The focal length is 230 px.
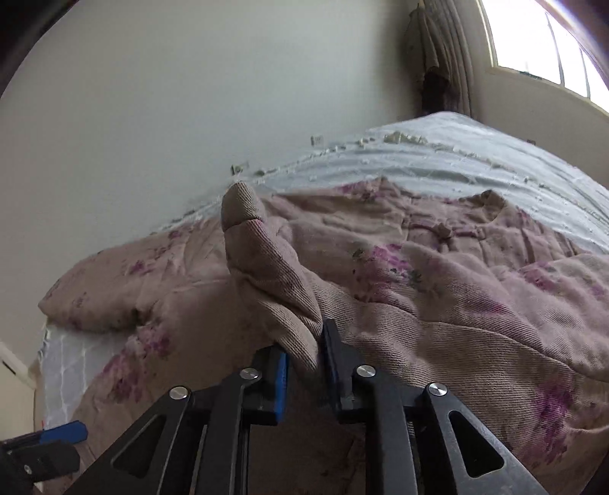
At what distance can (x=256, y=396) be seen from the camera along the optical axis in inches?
2.74

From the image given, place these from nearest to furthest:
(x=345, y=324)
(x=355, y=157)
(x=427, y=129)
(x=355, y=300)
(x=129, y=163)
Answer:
(x=345, y=324)
(x=355, y=300)
(x=355, y=157)
(x=427, y=129)
(x=129, y=163)

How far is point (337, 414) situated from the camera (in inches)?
2.51

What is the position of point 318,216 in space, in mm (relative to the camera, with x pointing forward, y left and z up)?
(277, -16, 62)

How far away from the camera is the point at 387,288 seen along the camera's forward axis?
15.8 cm

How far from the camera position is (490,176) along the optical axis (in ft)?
1.213

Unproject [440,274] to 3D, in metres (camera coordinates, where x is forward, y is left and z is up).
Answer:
(0.153, -0.100, -0.005)

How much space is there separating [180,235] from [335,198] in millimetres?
225

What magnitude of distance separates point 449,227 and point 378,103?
5.618ft

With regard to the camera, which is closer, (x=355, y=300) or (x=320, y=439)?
(x=320, y=439)

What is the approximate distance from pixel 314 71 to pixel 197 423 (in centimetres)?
154.5

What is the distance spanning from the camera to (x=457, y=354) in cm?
10.9

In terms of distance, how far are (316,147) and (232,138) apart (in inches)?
21.19

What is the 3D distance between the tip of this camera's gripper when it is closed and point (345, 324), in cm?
2.5

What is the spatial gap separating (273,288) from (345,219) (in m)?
0.185

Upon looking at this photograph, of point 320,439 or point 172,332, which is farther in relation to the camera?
point 172,332

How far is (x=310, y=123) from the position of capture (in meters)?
1.204

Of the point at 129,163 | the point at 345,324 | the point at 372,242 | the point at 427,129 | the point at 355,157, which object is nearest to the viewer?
the point at 345,324

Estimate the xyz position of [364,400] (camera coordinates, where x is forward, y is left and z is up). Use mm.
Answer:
(67, -20, -44)

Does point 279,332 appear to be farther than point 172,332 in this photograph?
No

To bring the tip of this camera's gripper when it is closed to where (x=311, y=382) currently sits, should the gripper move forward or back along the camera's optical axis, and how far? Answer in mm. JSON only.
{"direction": "back", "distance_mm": 37}

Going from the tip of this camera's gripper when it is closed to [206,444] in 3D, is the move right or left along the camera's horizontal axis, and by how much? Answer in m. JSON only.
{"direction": "left", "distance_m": 0.027}

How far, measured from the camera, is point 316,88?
3.586ft

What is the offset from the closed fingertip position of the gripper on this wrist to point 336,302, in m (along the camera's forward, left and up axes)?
(0.021, -0.019, 0.014)

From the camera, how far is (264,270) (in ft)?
0.345

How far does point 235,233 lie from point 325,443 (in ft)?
0.417

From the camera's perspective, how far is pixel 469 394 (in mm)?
90
